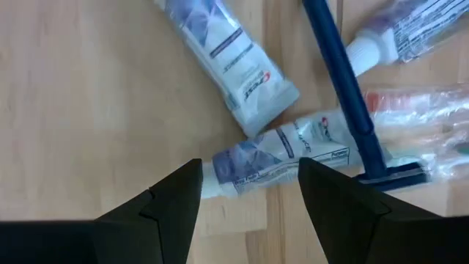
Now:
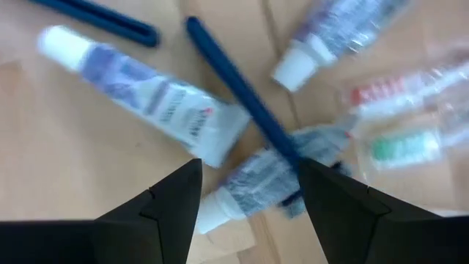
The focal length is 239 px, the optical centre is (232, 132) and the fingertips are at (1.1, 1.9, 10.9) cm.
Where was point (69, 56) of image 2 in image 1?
out of view
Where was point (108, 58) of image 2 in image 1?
out of view
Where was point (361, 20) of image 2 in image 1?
[428, 28]
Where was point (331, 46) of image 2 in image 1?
[398, 46]
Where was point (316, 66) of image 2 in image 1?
[378, 62]
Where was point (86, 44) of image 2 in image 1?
out of view
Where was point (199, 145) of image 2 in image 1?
[246, 108]
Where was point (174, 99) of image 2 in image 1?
[242, 50]
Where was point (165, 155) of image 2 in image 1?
[204, 110]
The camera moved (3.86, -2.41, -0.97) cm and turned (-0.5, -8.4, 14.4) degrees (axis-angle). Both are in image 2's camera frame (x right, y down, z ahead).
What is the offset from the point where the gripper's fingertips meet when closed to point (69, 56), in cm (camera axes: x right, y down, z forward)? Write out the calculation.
In image 1: out of view, so can't triangulate
Depth by eye ≈ 10.6 cm
Right of the camera = (x − centre x) × depth ÷ focal length = (69 − 232) × 10.6 ÷ 239 = -7.2 cm
Down from the camera = (y − centre y) × depth ÷ focal length = (56 − 132) × 10.6 ÷ 239 = -3.4 cm
Offset = (right, down, depth) − fingertips = (-7.2, -3.4, 10.6) − (1.1, 1.9, 10.9) = (-8.3, -5.3, -0.3) cm
Between the fingers? no
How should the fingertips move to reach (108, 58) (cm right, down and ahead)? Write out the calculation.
In image 1: out of view, so can't triangulate
Depth by eye ≈ 10.6 cm
Right of the camera = (x − centre x) × depth ÷ focal length = (108 − 232) × 10.6 ÷ 239 = -5.5 cm
Down from the camera = (y − centre y) × depth ÷ focal length = (58 − 132) × 10.6 ÷ 239 = -3.3 cm
Offset = (right, down, depth) − fingertips = (-5.5, -3.3, 10.6) − (1.1, 1.9, 10.9) = (-6.6, -5.2, -0.3) cm
Between the fingers? no
